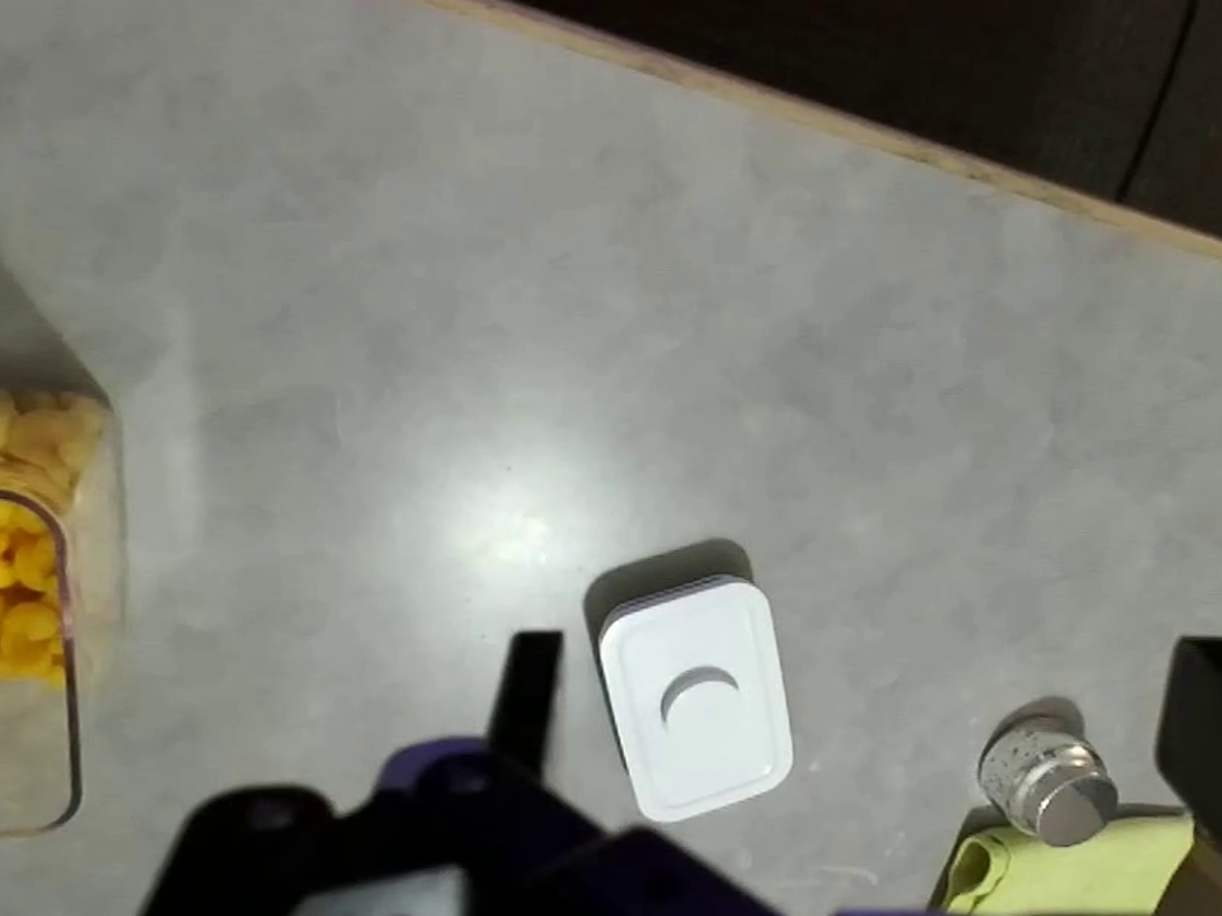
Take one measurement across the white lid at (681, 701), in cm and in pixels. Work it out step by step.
True size: about 10.6 cm
Endpoints: (614, 717), (783, 679)
Size in pixels = sqrt((783 - 614)^2 + (717 - 679)^2) = 173 px
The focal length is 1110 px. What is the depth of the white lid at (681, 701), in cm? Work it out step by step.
Depth = focal length * true size / size in pixels = 1110 * 10.6 / 173 = 68.0 cm
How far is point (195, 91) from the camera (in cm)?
49.8
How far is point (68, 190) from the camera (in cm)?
50.3
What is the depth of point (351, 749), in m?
0.67
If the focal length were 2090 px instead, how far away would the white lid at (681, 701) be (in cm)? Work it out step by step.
Depth = focal length * true size / size in pixels = 2090 * 10.6 / 173 = 128.1 cm
